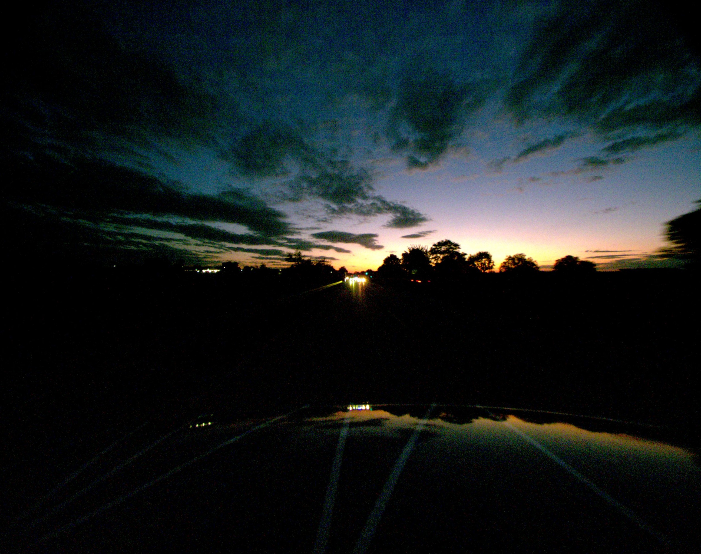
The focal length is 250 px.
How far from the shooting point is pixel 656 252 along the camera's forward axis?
21.0 meters

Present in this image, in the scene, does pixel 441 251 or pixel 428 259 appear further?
pixel 428 259

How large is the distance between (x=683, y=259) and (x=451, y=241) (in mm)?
36962

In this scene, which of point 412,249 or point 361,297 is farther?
point 412,249

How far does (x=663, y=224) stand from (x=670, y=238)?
7.11ft

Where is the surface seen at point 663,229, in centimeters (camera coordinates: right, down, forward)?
(2696, -432, 2131)

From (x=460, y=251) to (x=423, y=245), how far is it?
2027 cm

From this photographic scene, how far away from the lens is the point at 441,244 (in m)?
59.6

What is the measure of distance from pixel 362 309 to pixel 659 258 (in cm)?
2686

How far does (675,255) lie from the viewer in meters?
20.5

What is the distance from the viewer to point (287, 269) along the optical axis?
77.0m

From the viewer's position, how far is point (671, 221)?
2007 centimetres

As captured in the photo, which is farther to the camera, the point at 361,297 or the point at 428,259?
the point at 428,259

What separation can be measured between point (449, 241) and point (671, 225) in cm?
3903

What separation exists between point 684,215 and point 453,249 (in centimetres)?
3549

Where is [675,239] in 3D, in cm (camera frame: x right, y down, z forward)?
(2479, -307, 1887)

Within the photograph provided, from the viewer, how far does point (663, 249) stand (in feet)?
67.1

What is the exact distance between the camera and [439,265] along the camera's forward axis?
5612cm

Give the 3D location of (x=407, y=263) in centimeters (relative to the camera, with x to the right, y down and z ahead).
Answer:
(1757, -500, 7709)

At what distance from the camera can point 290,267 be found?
255ft

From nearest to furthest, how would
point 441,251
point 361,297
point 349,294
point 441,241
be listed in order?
point 361,297
point 349,294
point 441,251
point 441,241

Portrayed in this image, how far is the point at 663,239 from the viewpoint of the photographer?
64.7 feet

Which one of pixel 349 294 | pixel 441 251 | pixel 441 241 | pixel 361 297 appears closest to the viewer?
pixel 361 297
